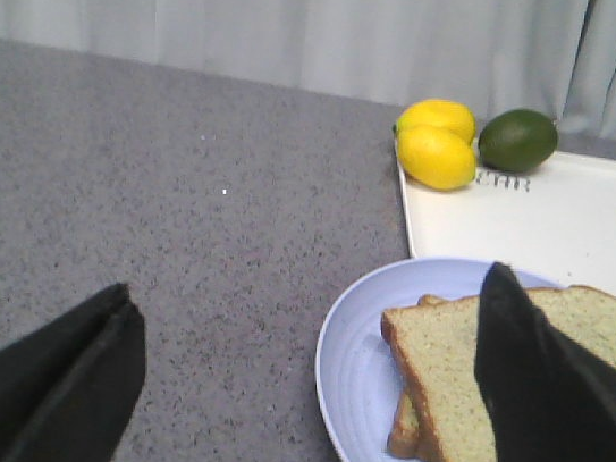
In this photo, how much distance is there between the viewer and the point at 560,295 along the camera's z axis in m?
0.34

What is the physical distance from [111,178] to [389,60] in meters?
0.38

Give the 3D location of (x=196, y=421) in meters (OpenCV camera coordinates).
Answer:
(-0.058, 0.100, 0.300)

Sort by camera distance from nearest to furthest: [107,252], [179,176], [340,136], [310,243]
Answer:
[107,252] → [310,243] → [179,176] → [340,136]

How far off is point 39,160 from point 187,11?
0.28m

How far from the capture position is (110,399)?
0.300 ft

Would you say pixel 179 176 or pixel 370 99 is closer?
pixel 179 176

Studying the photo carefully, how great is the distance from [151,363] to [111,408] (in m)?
0.25

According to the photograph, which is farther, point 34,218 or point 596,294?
point 34,218

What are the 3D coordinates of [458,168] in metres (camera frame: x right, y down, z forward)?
(0.139, -0.058, 0.508)

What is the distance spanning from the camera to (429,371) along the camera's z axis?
12.09 inches

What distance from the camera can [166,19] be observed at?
0.67m

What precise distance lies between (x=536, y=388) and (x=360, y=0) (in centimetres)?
63.4

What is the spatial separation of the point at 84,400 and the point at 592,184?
618 millimetres

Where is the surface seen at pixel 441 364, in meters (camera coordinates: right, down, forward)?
(0.075, 0.075, 0.314)

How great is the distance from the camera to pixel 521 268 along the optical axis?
450 mm

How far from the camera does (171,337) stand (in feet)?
1.13

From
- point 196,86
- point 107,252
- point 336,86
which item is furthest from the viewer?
point 336,86

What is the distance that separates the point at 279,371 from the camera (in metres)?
0.34

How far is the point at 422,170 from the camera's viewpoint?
51.4 centimetres

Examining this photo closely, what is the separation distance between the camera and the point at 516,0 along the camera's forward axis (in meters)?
0.63

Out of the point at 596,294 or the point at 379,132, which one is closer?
the point at 596,294

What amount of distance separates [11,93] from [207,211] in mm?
284
